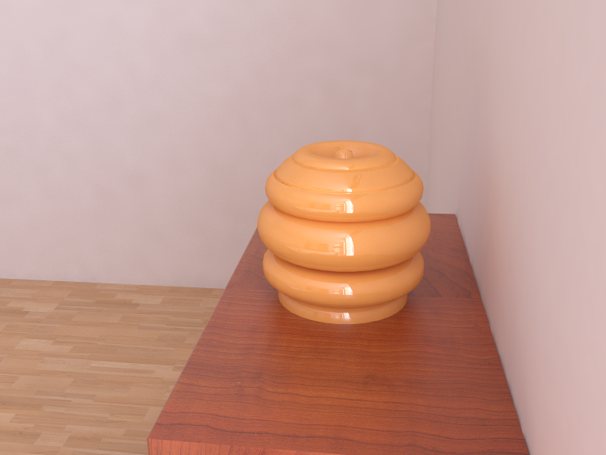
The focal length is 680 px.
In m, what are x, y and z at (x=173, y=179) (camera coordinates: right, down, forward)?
(-0.47, -0.17, 2.45)

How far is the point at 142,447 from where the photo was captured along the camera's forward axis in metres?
1.69

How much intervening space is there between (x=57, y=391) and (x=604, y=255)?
68.9 inches

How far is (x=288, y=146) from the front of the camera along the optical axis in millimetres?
2364

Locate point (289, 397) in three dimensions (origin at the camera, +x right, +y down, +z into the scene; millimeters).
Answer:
(-16, 205, 820)

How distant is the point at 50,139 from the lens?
2.45 m

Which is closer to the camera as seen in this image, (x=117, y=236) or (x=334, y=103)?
(x=334, y=103)

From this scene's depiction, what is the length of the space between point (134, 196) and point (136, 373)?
29.1 inches

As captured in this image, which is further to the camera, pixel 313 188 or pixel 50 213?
pixel 50 213

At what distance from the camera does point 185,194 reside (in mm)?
2466

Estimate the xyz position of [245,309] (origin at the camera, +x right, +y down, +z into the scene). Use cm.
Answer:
(-9, 13, 104)

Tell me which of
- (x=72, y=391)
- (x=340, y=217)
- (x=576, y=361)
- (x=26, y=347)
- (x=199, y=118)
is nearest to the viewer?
(x=576, y=361)

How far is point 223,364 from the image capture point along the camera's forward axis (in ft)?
2.93

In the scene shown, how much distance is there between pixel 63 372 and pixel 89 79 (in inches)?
40.1

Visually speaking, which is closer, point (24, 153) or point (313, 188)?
point (313, 188)

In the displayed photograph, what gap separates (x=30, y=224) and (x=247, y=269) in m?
1.69

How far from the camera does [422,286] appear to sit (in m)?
1.12

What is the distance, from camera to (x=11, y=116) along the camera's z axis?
2439 mm

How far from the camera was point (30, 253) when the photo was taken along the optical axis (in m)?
2.62

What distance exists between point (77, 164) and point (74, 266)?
0.42 meters

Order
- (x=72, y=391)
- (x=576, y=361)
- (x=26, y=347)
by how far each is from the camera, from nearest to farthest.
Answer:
1. (x=576, y=361)
2. (x=72, y=391)
3. (x=26, y=347)

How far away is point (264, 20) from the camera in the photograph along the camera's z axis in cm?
223

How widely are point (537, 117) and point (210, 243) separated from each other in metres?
1.89
